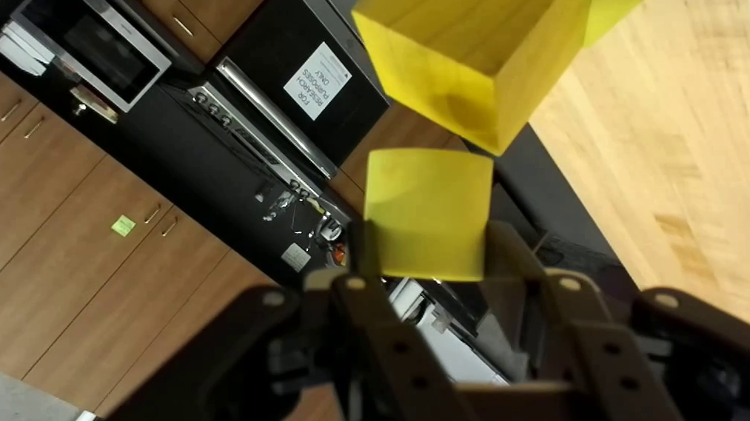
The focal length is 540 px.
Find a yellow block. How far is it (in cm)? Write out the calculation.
Location: (426, 211)
Endpoints: (421, 277), (432, 150)
Size in the image = √((432 - 421)² + (277 - 150)²) = 127 px
True size ≈ 3.6 cm
Depth = focal length · true size / size in the image = 540 · 3.6 / 127 = 15.3 cm
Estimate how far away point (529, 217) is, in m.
3.625
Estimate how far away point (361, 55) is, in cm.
264.0
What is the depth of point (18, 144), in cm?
228.0
